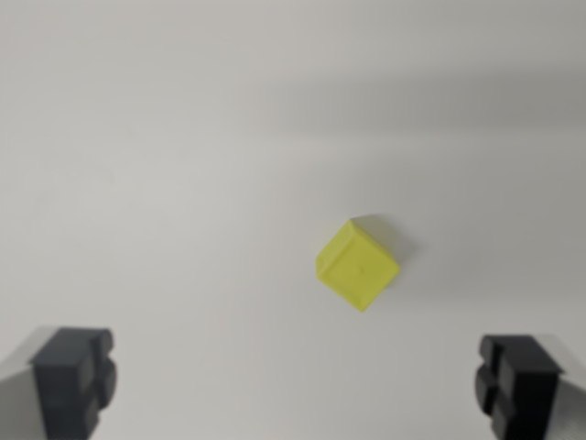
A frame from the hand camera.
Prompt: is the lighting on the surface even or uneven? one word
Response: Uneven

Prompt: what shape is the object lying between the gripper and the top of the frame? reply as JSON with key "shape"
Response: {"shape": "cube"}

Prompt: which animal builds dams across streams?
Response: The beaver

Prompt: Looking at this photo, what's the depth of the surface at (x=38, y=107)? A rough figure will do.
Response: 44 cm

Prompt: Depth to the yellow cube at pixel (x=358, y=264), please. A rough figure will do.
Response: 41 cm

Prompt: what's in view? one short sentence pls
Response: A yellow cube on a plain light grey surface, with two dark gripper fingers at the bottom corners.

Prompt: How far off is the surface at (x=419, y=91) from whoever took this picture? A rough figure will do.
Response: 43 cm

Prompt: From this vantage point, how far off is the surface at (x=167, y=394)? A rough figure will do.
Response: 50 cm

